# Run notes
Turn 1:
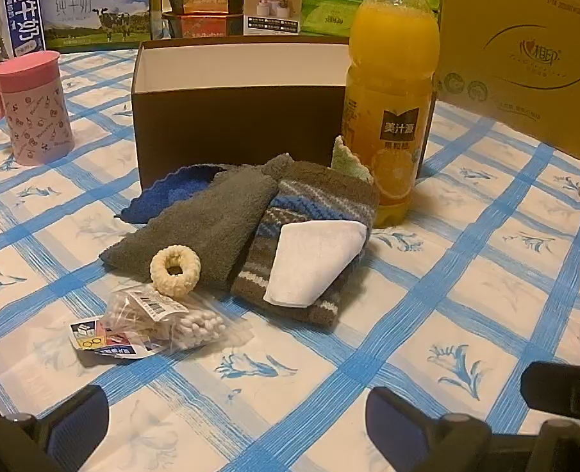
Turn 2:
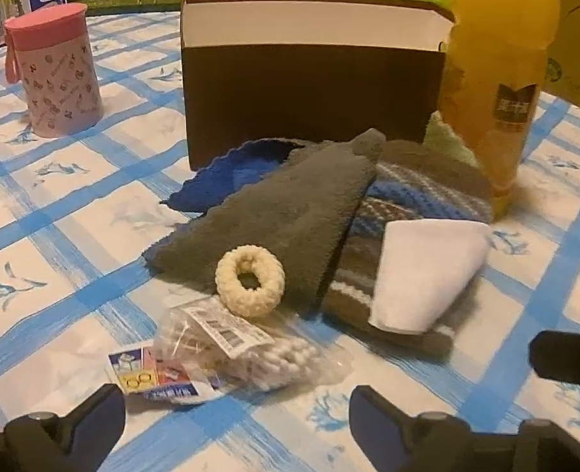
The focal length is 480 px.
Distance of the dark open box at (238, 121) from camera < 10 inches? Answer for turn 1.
no
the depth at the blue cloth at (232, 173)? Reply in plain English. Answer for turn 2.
Roughly 13.6 inches from the viewpoint.
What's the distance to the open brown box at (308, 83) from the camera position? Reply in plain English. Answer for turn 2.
Its depth is about 15.5 inches.
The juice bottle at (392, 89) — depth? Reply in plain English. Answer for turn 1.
About 16.8 inches from the camera.
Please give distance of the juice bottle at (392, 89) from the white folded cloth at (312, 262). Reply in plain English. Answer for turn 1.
About 7.3 inches.
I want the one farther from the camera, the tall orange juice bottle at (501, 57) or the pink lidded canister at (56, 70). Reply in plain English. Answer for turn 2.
The pink lidded canister is further away.
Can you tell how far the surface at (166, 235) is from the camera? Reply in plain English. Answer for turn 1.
Around 16.0 inches.
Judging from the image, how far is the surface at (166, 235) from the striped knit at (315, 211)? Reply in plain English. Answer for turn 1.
They're about 5.2 inches apart.
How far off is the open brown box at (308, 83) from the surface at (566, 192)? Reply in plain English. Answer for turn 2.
It's about 12.0 inches.
